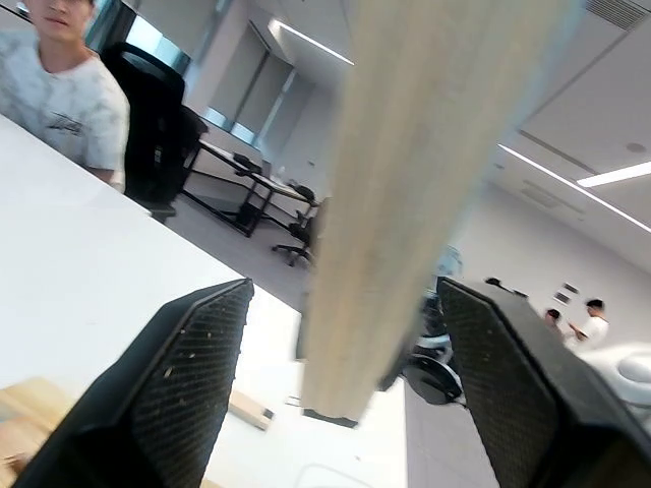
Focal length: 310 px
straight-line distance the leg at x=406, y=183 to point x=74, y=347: 419 mm
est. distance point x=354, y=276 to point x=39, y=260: 531 mm
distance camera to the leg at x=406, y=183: 77 mm
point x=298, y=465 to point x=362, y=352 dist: 321 mm
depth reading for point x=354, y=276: 97 mm
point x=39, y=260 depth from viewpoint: 426 mm
